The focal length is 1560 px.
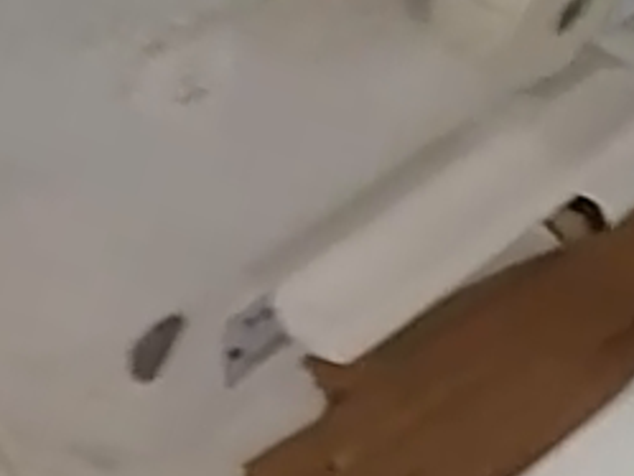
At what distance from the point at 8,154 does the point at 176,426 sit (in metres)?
0.125

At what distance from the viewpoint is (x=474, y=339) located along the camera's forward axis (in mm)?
400

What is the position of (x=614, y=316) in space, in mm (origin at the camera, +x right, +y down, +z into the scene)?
(76, 20, 398)

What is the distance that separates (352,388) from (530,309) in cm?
5.1

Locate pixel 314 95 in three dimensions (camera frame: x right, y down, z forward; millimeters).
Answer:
(-1, -28, 308)

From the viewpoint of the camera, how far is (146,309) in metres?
0.329

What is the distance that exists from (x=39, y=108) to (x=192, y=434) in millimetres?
136

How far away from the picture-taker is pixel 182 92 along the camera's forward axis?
0.281 m

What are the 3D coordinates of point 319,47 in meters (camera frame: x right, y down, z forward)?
(0.000, -0.037, 0.298)

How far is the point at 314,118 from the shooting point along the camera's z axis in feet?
1.031

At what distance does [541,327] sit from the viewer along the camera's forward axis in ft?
1.310

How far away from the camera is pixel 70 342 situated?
1.092ft

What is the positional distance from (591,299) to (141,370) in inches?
4.98

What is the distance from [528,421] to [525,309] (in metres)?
0.032

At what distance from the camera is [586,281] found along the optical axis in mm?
406

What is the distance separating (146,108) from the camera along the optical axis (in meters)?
0.279

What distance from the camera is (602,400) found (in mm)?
391
